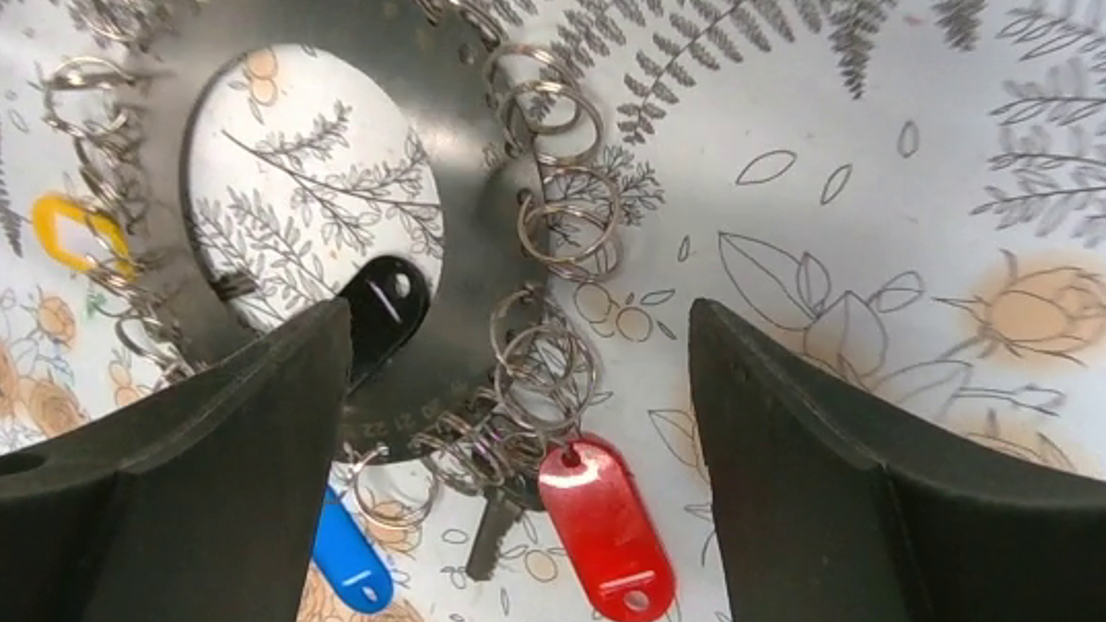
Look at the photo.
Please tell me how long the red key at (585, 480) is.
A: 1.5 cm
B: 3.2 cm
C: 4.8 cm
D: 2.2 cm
C
